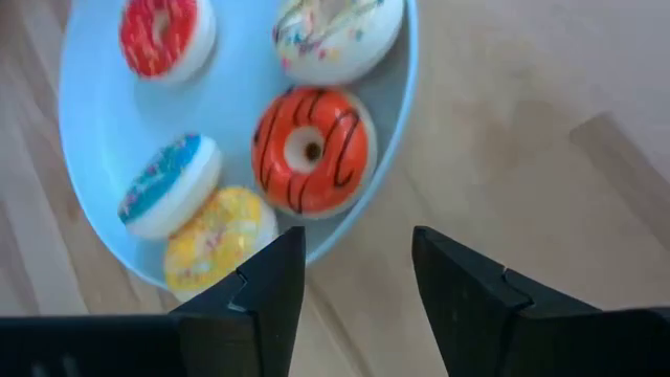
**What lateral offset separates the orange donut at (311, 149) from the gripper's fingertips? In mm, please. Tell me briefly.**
19 mm left.

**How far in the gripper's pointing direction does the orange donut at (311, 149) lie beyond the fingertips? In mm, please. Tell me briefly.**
Estimated 30 mm.

